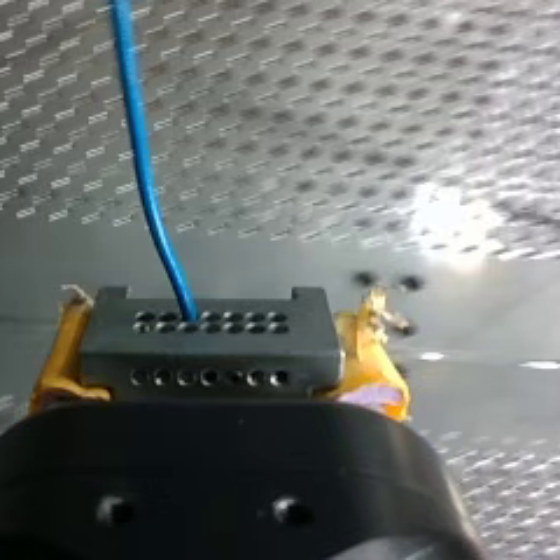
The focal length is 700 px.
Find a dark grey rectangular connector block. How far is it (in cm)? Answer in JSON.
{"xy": [260, 346], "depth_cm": 11.3}
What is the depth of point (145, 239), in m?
0.44
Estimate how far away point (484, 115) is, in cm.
42.9
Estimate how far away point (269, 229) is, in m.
0.44
